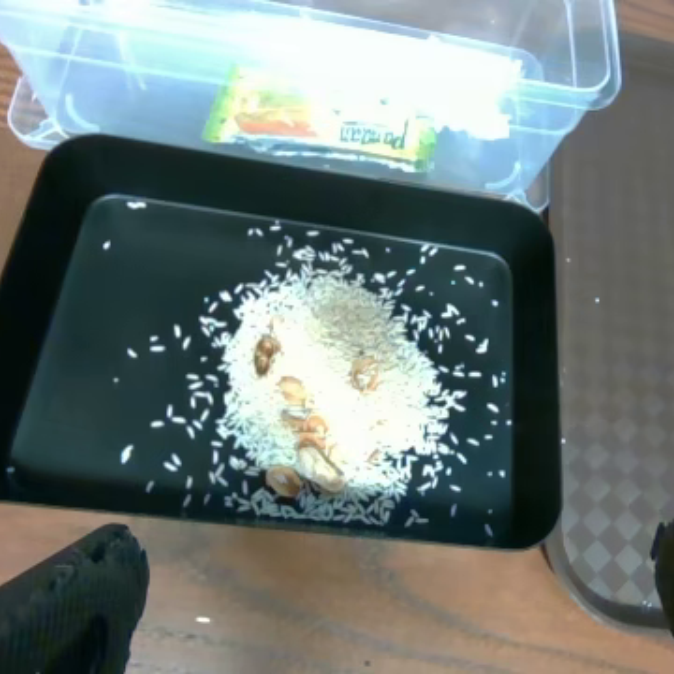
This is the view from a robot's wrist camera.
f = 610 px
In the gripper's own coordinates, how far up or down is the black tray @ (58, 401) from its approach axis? down: 87 mm
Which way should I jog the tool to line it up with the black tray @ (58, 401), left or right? left
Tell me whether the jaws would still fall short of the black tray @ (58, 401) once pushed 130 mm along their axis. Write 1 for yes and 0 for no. 1
